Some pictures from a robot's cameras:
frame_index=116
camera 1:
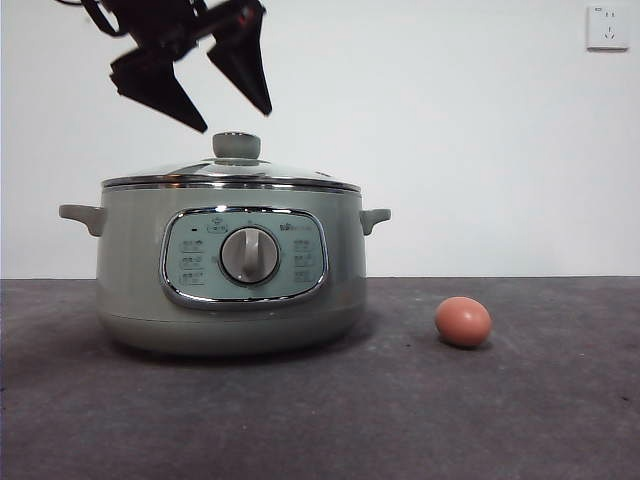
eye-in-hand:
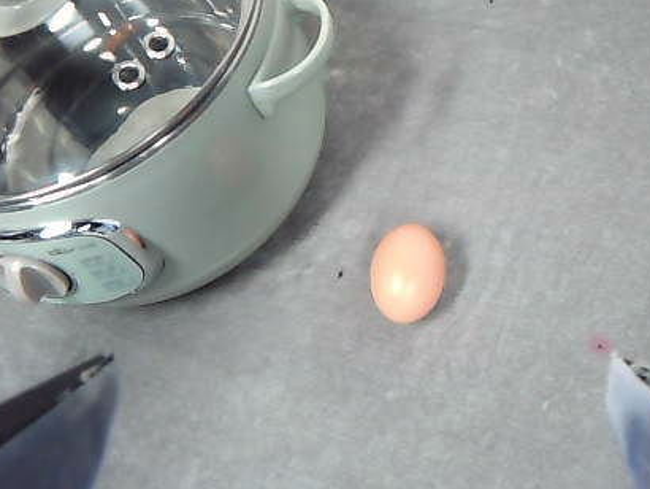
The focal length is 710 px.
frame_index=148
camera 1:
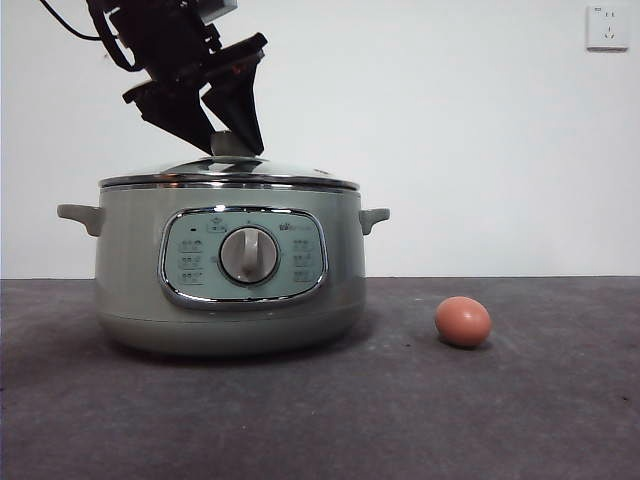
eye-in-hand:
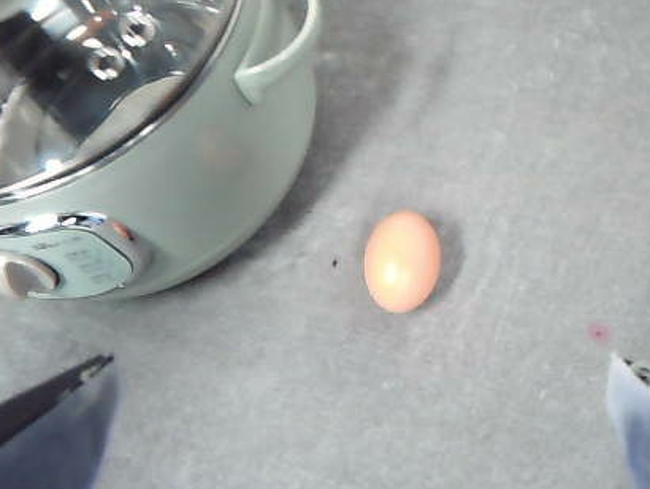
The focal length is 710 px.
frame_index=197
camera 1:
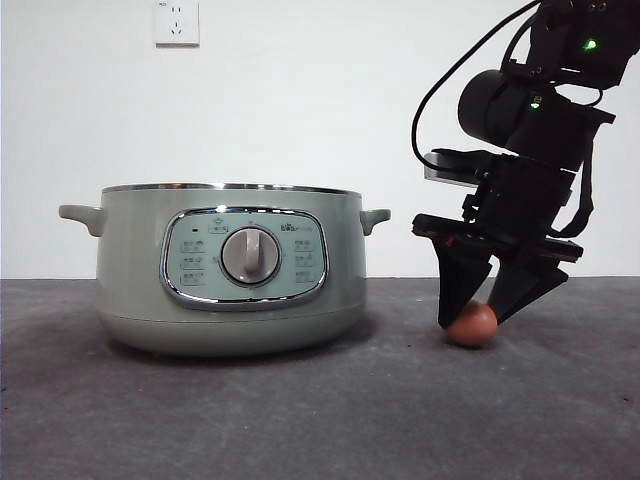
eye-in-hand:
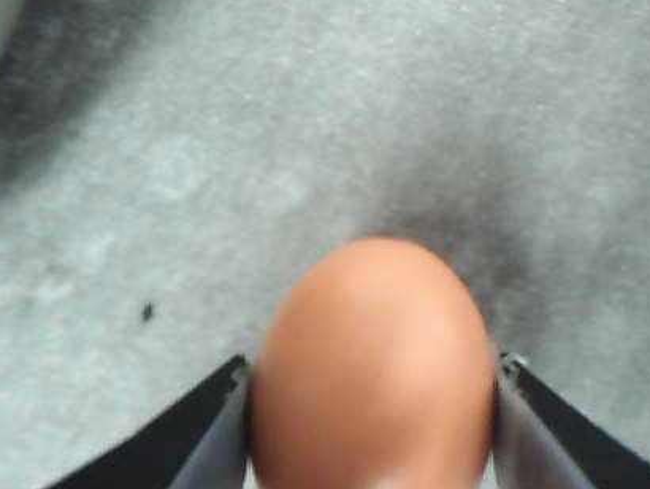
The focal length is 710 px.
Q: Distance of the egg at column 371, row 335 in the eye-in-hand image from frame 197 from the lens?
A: 11.0 cm
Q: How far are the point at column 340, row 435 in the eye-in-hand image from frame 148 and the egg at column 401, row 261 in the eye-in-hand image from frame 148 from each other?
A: 10.0 cm
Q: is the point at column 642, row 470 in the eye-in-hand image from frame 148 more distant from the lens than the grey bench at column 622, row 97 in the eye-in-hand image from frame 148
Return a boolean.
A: False
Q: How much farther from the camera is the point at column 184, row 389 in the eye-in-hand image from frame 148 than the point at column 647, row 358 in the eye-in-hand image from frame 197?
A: 28.9 cm
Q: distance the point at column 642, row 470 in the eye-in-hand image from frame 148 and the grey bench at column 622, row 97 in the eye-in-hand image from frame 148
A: 37.3 cm
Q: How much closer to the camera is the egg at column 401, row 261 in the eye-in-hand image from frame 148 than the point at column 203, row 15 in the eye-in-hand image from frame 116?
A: 7.4 cm
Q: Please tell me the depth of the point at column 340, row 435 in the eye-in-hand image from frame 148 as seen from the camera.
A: 38.6 cm
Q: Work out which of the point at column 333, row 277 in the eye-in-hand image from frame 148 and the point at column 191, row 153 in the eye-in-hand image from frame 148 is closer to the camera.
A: The point at column 191, row 153 in the eye-in-hand image from frame 148
